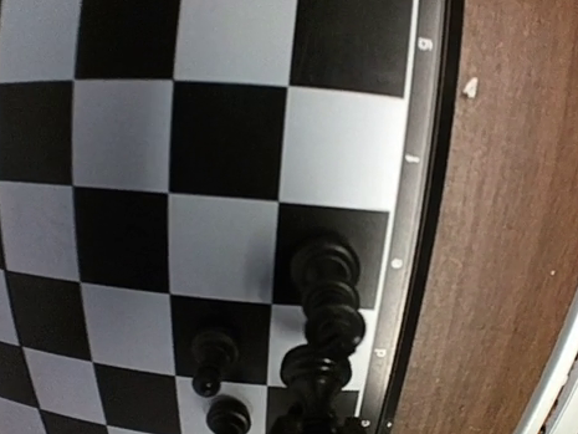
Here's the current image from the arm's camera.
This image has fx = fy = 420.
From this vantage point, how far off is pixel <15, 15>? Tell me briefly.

The camera's distance to pixel <15, 15> comes out to 0.102 meters.

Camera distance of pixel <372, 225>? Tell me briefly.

The z-distance from the camera to pixel <372, 225> is 0.117 meters.

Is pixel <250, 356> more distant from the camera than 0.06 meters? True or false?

True

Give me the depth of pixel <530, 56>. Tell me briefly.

In camera coordinates, pixel <530, 56> has a depth of 0.118 meters.

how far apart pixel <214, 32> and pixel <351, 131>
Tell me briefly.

Going straight from pixel <214, 32> to pixel <351, 131> covers 0.046 meters.

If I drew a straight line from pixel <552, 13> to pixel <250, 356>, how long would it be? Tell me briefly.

distance from pixel <552, 13> to pixel <250, 356> is roughly 0.155 meters

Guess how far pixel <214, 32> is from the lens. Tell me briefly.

The depth of pixel <214, 32> is 0.104 meters.

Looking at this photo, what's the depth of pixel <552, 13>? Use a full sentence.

Relative to the camera, pixel <552, 13> sits at a depth of 0.113 meters.

